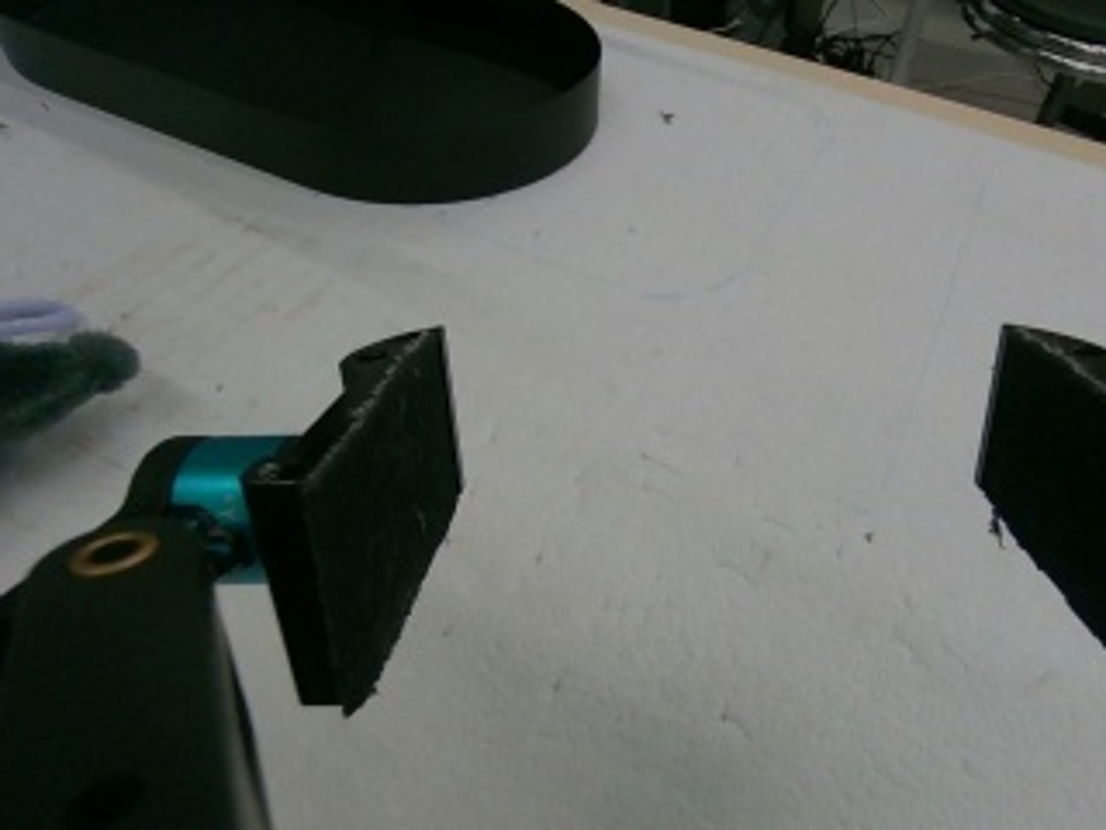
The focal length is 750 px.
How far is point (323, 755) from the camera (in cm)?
15.2
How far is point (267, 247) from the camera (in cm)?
26.0
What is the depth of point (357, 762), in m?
0.152
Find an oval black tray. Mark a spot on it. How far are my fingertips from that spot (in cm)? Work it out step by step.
Where the fingertips would meet: pixel (718, 458), depth ≈ 11.2 cm
Oval black tray: pixel (388, 98), depth ≈ 33.7 cm
Ahead = object depth - fingertip depth = 33.7 - 11.2 = 22.5 cm
Right of the fingertips ≈ -13.0 cm
Down from the fingertips ≈ -14.8 cm
Total distance = sqrt(ahead^2 + right^2 + down^2) = sqrt(22.5^2 + (-13.0)^2 + (-14.8)^2) = 29.9 cm
